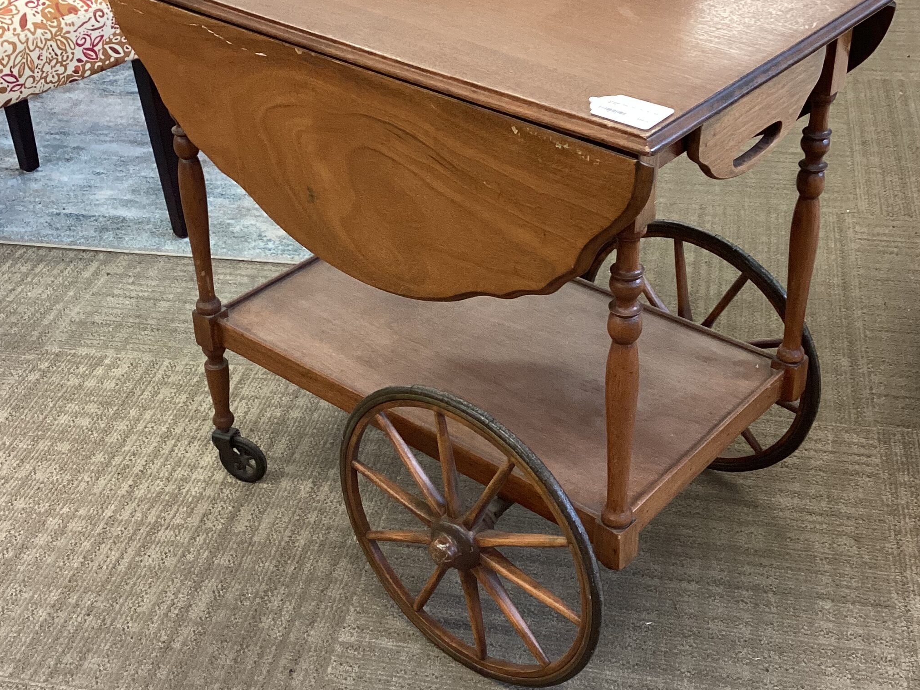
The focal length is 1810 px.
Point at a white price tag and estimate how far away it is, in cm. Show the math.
Pixel: (629, 111)
Edge pixels: (590, 104), (669, 116)
Apparent span = √((669 - 590)² + (116 - 104)²) = 80 px
Physical span ≈ 7.8 cm
Distance = focal length × physical span / apparent span = 1810 × 7.8 / 80 = 176.5 cm
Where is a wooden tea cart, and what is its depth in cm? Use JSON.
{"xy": [498, 222], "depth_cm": 187.6}
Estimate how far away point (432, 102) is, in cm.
186.0
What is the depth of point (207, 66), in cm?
206.7
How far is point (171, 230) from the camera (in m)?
2.867
